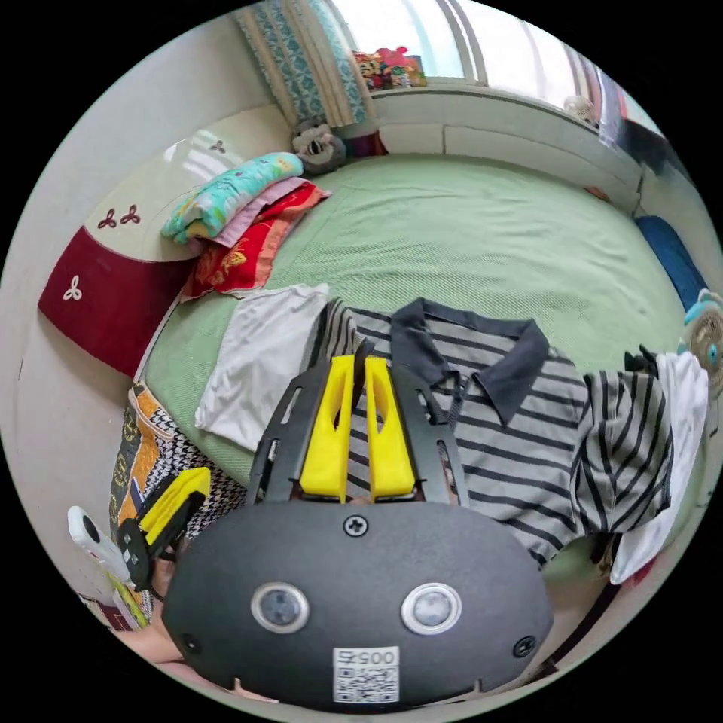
(1) the depth at pixel (448, 321)? Tell me briefly.
Solution: The camera depth at pixel (448, 321) is 402 mm.
(2) the depth at pixel (511, 474)? Tell me briefly.
Solution: The camera depth at pixel (511, 474) is 275 mm.
(3) the depth at pixel (248, 215)? Tell me briefly.
Solution: The camera depth at pixel (248, 215) is 621 mm.
(4) the depth at pixel (271, 285)? Tell me briefly.
Solution: The camera depth at pixel (271, 285) is 619 mm.
(5) the depth at pixel (371, 202)? Tell me briefly.
Solution: The camera depth at pixel (371, 202) is 710 mm.
